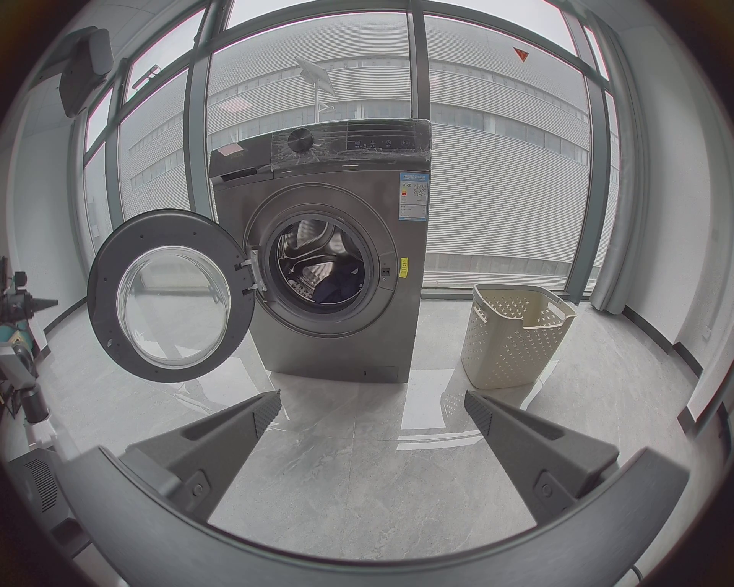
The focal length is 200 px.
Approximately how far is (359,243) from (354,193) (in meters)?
0.121

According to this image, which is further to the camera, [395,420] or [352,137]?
[395,420]

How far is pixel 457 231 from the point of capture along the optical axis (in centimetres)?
115.9

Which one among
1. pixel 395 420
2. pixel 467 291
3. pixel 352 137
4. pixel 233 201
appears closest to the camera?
pixel 352 137

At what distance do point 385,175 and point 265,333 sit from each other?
0.630m

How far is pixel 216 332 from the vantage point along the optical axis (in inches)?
18.29

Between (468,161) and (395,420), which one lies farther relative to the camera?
(468,161)

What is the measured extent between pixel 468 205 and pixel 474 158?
28.7cm

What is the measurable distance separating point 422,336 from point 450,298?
1.580 ft

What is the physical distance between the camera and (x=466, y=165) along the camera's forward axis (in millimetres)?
955

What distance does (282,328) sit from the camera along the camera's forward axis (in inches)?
25.04

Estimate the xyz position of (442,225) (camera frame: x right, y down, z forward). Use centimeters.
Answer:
(46.0, -41.0, 114.4)

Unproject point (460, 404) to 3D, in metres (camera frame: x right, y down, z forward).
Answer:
(0.336, 0.413, 0.624)

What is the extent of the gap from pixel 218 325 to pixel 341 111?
4.114 feet

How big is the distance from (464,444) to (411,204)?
2.354ft

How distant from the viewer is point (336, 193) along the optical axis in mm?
438

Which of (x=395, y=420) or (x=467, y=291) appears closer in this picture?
(x=395, y=420)

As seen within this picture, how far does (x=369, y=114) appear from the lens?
0.913 meters

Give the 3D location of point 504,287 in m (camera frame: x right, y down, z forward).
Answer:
(0.563, -0.018, 0.724)

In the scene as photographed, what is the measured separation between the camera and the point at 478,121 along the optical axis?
0.819 metres

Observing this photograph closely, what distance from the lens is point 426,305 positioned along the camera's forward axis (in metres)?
1.265

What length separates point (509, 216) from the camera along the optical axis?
107.2 cm

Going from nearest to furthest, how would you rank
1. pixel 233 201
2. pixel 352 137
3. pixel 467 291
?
pixel 352 137 → pixel 233 201 → pixel 467 291
